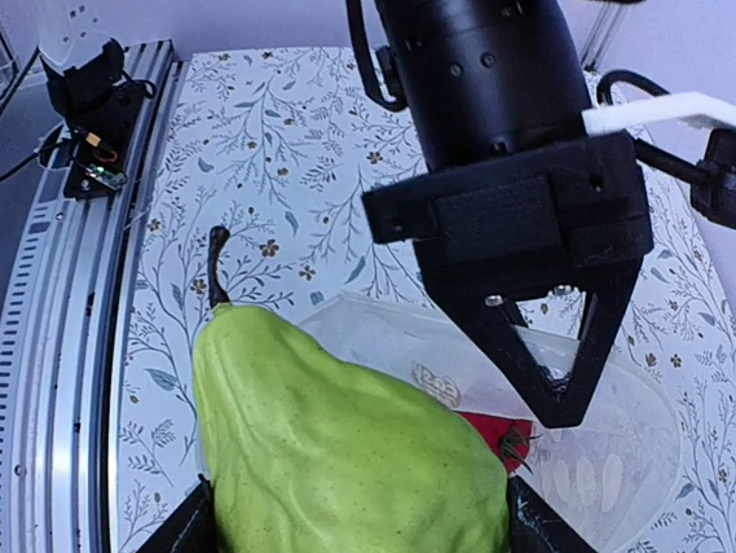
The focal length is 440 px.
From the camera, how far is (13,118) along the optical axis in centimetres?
48.1

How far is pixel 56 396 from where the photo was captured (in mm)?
323

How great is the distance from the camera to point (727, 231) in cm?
45.5

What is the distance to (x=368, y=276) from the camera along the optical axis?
41.5 cm

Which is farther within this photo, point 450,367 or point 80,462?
point 80,462

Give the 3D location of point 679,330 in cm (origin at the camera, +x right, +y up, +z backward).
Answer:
(36.1, -6.2, -42.0)

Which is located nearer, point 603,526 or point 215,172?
point 603,526

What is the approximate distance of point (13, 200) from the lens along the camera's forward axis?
41.6cm

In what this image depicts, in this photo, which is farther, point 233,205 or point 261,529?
point 233,205

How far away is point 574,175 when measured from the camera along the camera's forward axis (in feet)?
0.272

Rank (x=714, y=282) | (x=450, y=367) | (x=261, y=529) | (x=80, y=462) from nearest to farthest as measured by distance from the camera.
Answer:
(x=261, y=529) → (x=450, y=367) → (x=80, y=462) → (x=714, y=282)

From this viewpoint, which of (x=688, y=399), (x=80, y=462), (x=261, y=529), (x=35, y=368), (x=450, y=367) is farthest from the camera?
(x=688, y=399)

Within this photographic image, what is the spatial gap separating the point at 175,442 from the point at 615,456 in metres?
0.396

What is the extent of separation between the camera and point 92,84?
1.191 feet

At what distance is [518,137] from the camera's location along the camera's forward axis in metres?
0.104

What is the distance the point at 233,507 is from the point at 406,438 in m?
0.037

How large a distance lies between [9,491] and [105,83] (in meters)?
0.416

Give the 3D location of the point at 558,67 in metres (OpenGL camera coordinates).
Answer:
(0.051, 0.056, -0.102)

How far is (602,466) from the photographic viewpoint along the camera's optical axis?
34.5 centimetres

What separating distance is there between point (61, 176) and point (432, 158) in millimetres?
511

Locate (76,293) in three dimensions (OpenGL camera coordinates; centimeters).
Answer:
(-28.9, -1.7, -37.3)

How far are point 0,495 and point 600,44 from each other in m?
1.041

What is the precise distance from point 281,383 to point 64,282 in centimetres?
41.3
